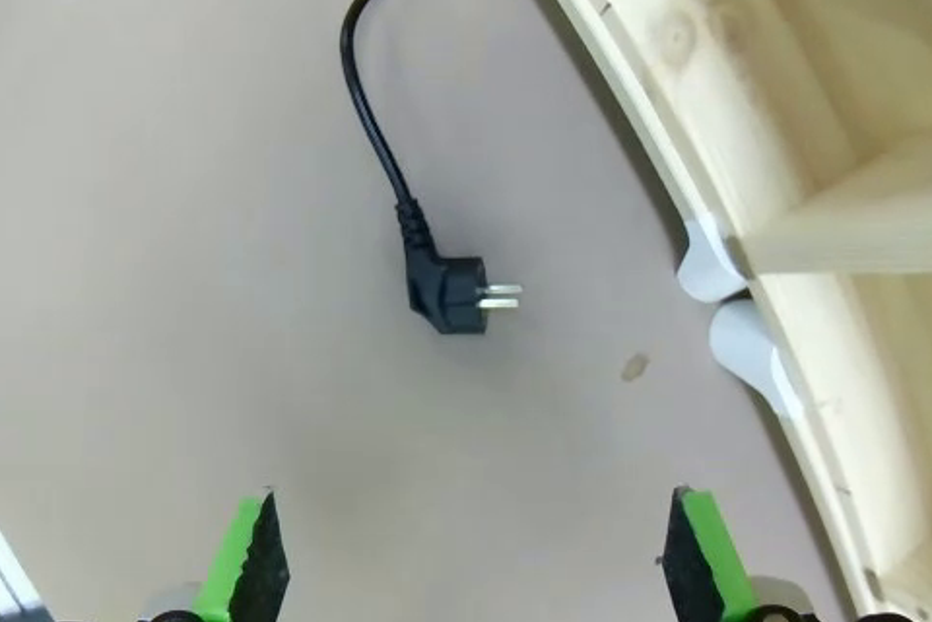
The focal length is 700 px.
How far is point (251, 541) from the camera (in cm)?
12.4
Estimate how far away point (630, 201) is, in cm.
34.7
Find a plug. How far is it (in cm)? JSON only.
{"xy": [449, 292], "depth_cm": 31.7}
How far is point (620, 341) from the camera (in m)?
0.35
